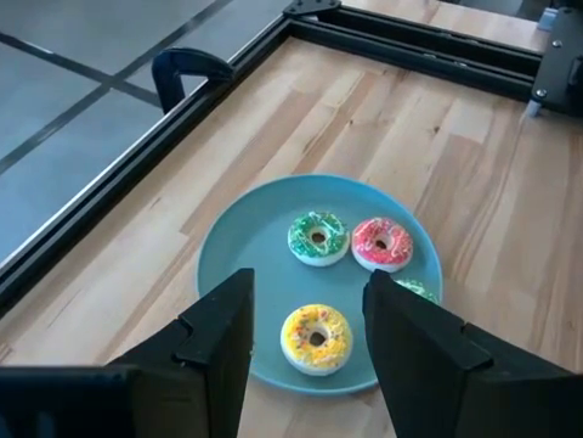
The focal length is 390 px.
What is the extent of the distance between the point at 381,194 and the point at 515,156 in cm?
16.3

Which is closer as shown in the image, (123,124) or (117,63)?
(123,124)

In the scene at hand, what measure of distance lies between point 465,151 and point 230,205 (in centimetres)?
25.0

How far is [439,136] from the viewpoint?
1.392ft

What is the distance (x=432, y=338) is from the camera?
0.227 feet

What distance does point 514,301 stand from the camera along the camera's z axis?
30.9 cm

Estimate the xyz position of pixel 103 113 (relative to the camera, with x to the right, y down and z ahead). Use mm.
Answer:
(-958, -535, 1970)

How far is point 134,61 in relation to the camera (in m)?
2.25

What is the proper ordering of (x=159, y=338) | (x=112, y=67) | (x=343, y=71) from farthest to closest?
(x=112, y=67)
(x=343, y=71)
(x=159, y=338)

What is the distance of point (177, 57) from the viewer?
44.3 cm

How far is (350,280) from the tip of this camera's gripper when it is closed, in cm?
21.3

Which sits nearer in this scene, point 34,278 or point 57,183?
point 34,278

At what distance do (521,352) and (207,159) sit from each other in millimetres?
373

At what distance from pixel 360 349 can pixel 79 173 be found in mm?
1767

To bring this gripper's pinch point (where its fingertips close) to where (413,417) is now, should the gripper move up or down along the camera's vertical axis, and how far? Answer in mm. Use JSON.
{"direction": "down", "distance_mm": 19}

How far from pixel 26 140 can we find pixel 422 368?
2258 mm

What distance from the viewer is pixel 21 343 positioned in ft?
0.95

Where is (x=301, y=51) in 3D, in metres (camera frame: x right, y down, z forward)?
(0.013, -0.225, 0.531)

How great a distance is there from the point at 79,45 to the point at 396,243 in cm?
271.4

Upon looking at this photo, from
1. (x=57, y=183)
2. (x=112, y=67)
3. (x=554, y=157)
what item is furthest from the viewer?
(x=112, y=67)

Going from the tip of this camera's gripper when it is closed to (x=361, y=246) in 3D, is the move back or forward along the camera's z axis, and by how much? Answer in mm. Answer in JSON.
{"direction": "forward", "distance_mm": 209}

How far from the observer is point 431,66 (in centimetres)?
48.7

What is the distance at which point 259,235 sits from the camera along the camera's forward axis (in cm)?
34.4

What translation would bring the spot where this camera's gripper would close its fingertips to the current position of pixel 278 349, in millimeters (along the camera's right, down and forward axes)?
(-16, 74, 171)

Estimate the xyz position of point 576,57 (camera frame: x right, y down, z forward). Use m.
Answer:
(0.327, -0.185, 0.459)

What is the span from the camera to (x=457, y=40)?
0.50 m

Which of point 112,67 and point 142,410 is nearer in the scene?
point 142,410
